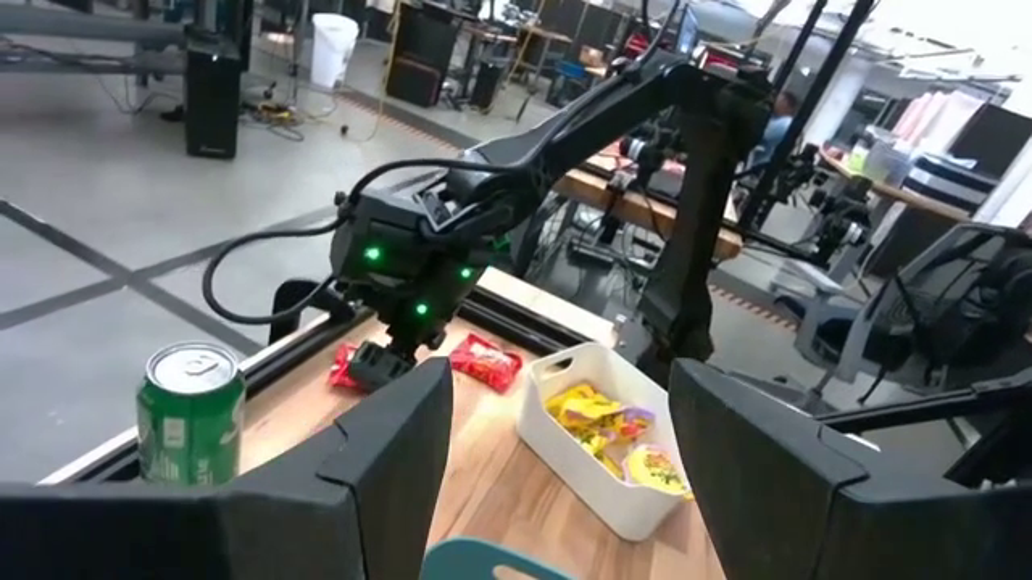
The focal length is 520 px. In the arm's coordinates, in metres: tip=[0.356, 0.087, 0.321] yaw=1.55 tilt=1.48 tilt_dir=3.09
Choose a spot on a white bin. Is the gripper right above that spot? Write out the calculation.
White bin: at (632, 508)
Going straight down, the gripper lands: below the image
Gap right in the image ≈ 0.180 m
Gap up in the image ≈ 0.253 m
Image right, in the arm's axes = (cos(yaw), sin(yaw)) = (cos(1.55), sin(1.55)) = (0.021, 1.000)
Image up, in the arm's axes = (-sin(yaw), cos(yaw)) = (-1.000, 0.021)
Move = gap right × image right + gap up × image up = 0.180 × (0.021, 1.000) + 0.253 × (-1.000, 0.021) = (-0.249, 0.185) m
New position = tip + move = (0.356, 0.087) + (-0.249, 0.185) = (0.107, 0.272) m
Length of the move = √((-0.249)² + 0.185²) = 0.310 m
Lined up (within 0.02 m)? 0.310 ≥ 0.02, so no
